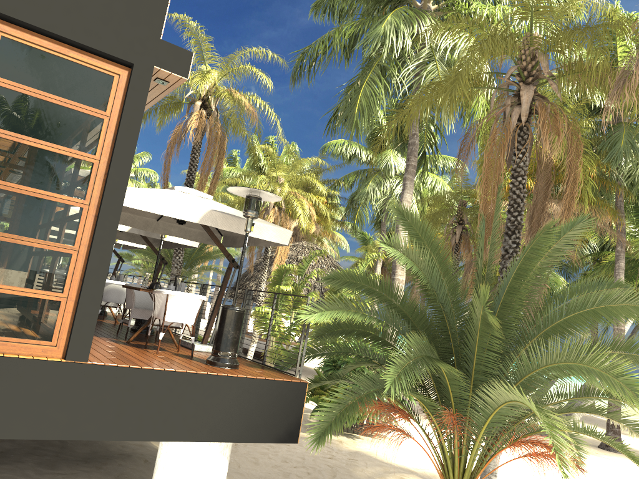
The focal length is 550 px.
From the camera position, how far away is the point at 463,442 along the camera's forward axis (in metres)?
7.21

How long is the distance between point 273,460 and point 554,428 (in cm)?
565

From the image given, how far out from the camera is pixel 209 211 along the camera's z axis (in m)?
7.08

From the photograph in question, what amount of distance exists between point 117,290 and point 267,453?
13.0 feet

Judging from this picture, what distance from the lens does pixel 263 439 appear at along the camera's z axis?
243 inches

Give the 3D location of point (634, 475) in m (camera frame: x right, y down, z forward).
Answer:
(8.52, 6.68, 14.97)

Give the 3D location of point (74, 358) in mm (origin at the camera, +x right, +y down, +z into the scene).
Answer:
(-2268, 1204, 5123)

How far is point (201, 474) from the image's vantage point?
5.93 meters

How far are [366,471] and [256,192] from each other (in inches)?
224

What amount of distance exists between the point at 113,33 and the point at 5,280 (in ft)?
8.36

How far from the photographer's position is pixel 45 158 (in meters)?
5.13

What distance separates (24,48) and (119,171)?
1370mm

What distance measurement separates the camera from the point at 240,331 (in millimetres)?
6633

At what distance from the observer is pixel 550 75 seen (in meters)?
10.5

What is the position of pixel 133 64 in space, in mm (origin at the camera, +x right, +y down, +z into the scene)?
(-1869, -1650, 5552)

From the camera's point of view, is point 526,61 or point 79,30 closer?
point 79,30

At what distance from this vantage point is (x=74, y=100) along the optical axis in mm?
5294

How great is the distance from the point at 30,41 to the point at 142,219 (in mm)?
4206

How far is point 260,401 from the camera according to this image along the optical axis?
20.3ft

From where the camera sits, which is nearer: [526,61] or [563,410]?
[563,410]

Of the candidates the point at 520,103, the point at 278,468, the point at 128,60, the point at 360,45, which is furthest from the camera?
the point at 360,45

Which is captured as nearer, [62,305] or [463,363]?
[62,305]

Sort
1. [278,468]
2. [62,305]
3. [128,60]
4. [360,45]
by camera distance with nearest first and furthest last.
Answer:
[62,305] → [128,60] → [278,468] → [360,45]
